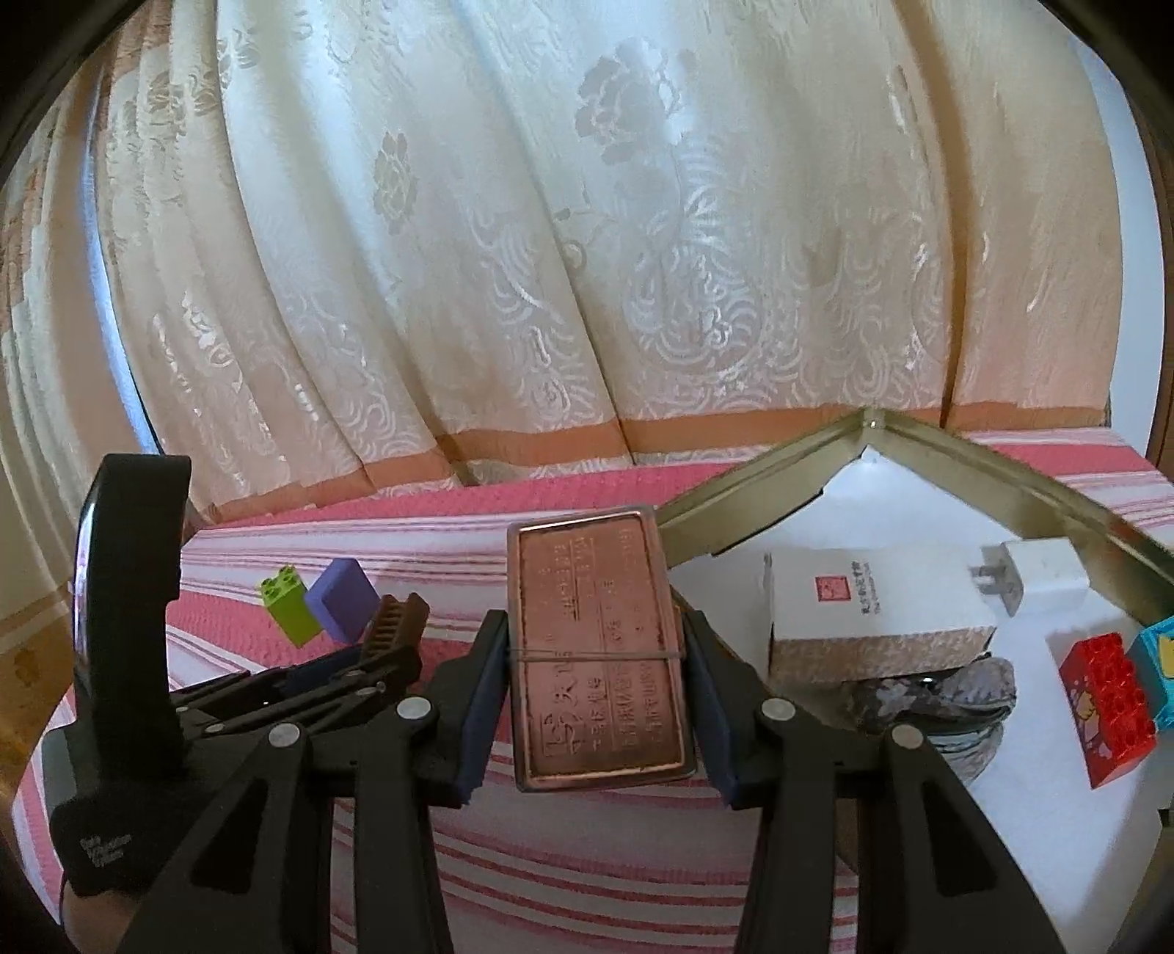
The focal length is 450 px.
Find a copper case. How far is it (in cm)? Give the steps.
Location: (596, 647)
Edges: (511, 659), (682, 641)
Apparent size = √((682 − 511)² + (659 − 641)²) = 172 px
Real size ≈ 4.2 cm
Distance = focal length × real size / apparent size = 450 × 4.2 / 172 = 11.0 cm
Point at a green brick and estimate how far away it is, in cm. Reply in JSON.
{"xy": [283, 594], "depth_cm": 23.1}
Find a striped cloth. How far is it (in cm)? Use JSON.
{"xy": [629, 869], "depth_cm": 11.5}
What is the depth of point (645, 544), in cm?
12.0
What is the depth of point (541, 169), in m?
0.245
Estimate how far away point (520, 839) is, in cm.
13.1
